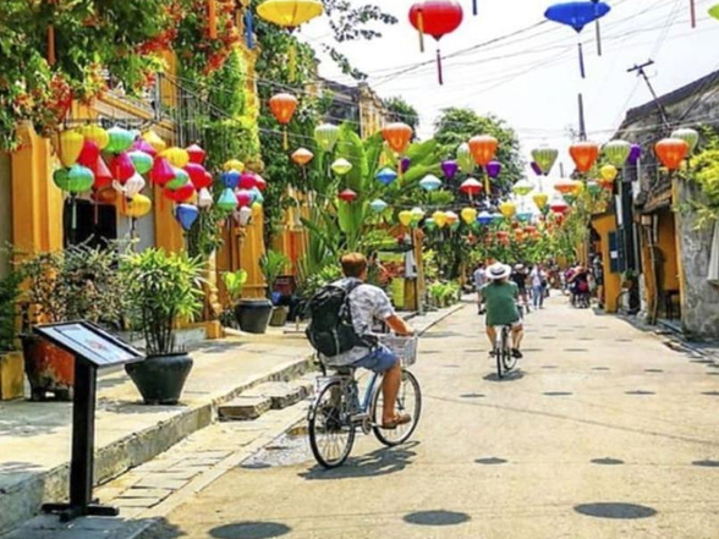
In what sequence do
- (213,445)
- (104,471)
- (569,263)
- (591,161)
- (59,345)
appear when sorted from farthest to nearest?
(569,263) > (591,161) > (213,445) > (104,471) > (59,345)

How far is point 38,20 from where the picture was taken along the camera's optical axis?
6.63m

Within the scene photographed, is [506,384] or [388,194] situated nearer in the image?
[506,384]

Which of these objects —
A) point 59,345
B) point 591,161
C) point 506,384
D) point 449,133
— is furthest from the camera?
point 449,133

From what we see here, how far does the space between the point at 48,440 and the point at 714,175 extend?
48.9 ft

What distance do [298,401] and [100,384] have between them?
2.63 meters

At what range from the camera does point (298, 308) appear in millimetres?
25630

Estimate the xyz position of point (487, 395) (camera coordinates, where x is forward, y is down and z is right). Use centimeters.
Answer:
(1249, 166, 169)

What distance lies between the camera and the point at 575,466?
25.5ft

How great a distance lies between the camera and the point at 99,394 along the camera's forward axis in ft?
38.1

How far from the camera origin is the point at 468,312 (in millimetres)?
38911

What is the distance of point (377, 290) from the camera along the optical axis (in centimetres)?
840

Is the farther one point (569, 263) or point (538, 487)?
point (569, 263)

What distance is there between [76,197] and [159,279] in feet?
14.6

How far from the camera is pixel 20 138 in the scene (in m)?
12.3

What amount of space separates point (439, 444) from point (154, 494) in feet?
9.39

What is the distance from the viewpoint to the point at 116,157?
13.3m

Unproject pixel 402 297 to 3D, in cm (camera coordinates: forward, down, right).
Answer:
(3523, 105, 161)

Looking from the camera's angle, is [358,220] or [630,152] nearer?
[630,152]

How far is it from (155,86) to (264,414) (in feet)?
31.2

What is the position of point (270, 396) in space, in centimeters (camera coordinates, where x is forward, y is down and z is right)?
(1210, 162, -113)

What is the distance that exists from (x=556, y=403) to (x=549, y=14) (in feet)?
15.4

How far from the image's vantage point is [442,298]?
4214 cm
